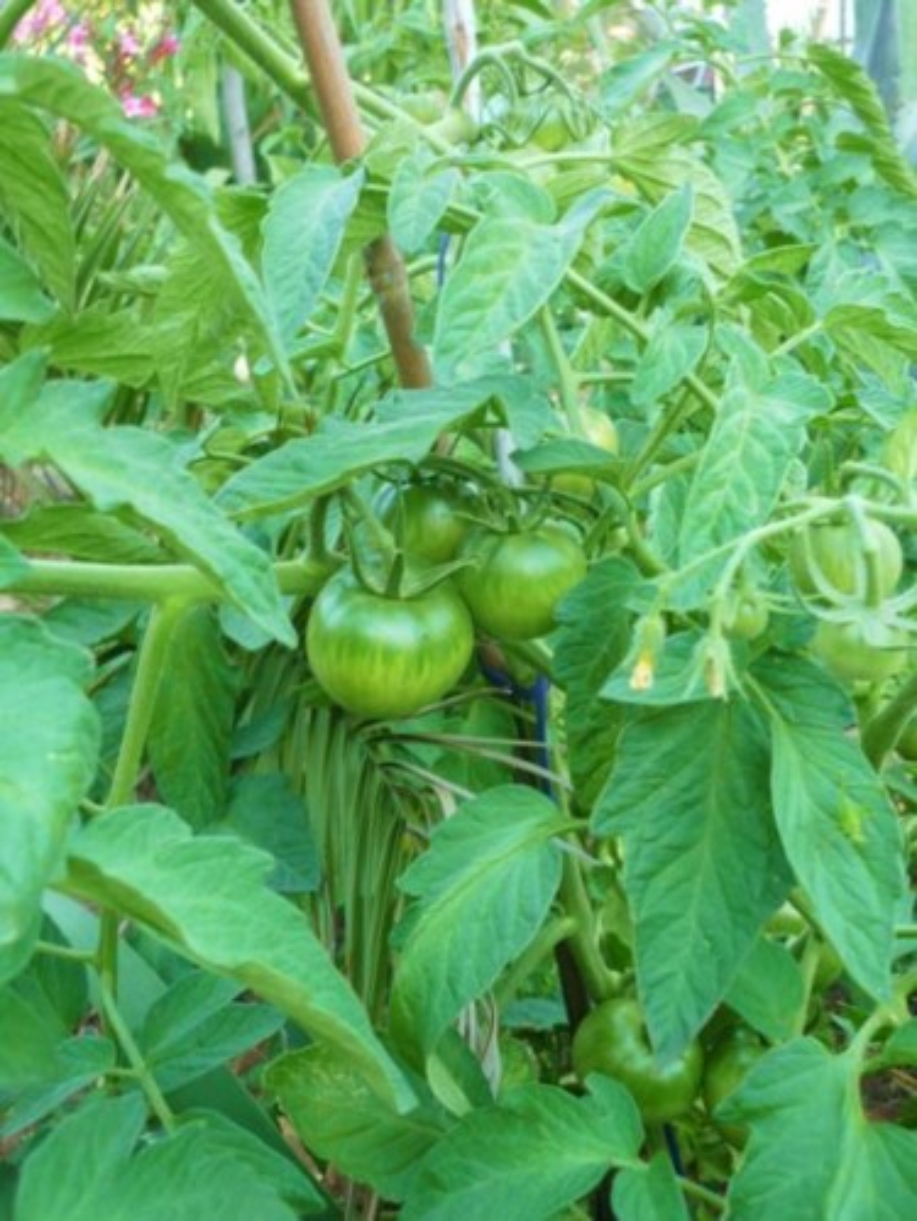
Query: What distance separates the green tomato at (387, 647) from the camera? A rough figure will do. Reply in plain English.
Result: Relative to the camera, the green tomato at (387, 647) sits at a depth of 33 in.
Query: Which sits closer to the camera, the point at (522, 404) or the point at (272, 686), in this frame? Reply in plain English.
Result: Measured from the camera, the closer of the point at (522, 404) and the point at (272, 686) is the point at (522, 404).
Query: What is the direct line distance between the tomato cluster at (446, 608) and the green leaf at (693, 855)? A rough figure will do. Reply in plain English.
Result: Taking depth into account, the tomato cluster at (446, 608) and the green leaf at (693, 855) are 5 in apart.
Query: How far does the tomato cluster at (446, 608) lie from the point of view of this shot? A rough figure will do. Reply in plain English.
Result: The image puts the tomato cluster at (446, 608) at a depth of 34 in.
